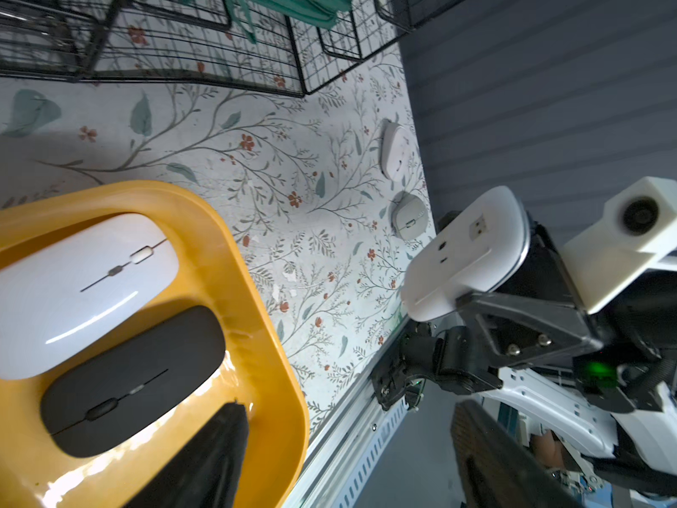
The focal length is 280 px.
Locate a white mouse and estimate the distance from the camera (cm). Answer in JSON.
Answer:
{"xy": [59, 289], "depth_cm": 16.4}

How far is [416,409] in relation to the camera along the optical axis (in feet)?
1.687

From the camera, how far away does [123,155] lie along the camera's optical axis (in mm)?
212

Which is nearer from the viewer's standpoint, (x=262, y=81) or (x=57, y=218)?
(x=57, y=218)

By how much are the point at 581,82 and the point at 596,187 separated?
0.169m

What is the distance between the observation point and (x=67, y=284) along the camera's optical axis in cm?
16.7

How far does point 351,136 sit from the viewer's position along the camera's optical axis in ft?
1.365

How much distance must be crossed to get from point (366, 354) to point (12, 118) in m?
0.401

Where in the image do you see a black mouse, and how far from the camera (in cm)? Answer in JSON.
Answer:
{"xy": [134, 378], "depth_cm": 18.7}

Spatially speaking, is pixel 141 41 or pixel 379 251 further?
pixel 379 251

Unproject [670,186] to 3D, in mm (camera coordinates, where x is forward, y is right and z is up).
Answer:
(150, 182, 35)

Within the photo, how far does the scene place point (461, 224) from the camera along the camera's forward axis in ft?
0.605

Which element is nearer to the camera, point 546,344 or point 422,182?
point 546,344

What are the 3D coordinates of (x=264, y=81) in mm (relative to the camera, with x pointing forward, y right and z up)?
(304, -78, 171)

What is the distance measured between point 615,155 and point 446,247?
19.73 inches

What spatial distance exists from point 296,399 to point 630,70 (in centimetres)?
64.0

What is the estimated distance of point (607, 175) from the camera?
0.479m

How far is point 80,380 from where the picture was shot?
0.566 feet

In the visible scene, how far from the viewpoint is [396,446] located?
0.466 metres
